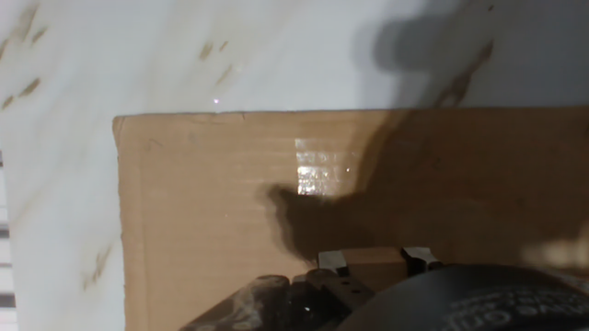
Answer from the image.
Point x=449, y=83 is 0.0 inches above the table.
